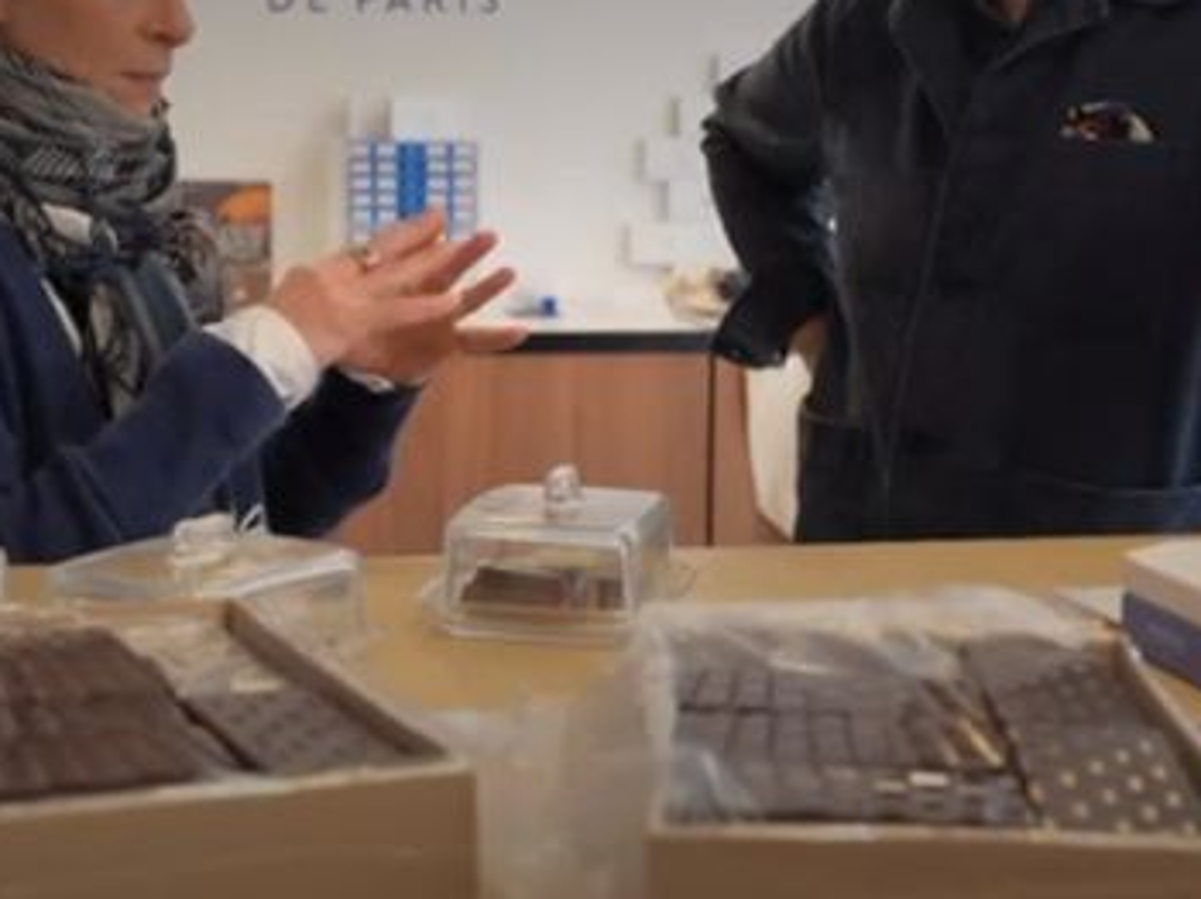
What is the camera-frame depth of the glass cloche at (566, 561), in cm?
115.4
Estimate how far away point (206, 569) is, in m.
1.129
